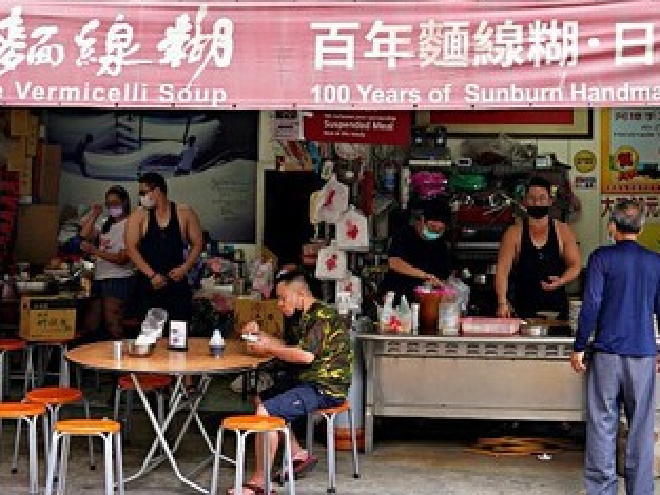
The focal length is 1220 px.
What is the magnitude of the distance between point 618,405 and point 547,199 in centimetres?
207

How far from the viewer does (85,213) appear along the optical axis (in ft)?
43.8

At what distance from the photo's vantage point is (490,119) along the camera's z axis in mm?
12260

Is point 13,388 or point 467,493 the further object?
point 13,388

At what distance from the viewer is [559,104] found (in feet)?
24.5

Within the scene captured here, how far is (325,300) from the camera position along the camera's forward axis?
10179 millimetres

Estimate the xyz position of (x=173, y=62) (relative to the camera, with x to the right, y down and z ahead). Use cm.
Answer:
(-98, -118, 780)

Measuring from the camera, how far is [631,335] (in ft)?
25.3

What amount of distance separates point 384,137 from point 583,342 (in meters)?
3.94

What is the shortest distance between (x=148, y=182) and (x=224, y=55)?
122 inches

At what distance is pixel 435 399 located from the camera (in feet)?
30.4

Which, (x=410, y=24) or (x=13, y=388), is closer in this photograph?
(x=410, y=24)

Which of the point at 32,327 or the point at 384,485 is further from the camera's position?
the point at 32,327

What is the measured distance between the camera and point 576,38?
738 centimetres

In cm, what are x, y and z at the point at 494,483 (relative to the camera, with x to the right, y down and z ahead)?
(114, 161, 852)

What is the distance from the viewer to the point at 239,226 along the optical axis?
1313 centimetres

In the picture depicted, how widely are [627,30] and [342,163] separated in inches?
165

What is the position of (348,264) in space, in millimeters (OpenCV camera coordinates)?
(172, 138, 10579)

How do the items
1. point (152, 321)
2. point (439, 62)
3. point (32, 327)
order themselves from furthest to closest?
1. point (32, 327)
2. point (152, 321)
3. point (439, 62)

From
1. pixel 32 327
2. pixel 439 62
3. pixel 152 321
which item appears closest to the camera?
pixel 439 62

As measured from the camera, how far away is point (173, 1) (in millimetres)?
7807

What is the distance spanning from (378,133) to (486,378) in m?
3.01

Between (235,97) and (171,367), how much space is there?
178 cm
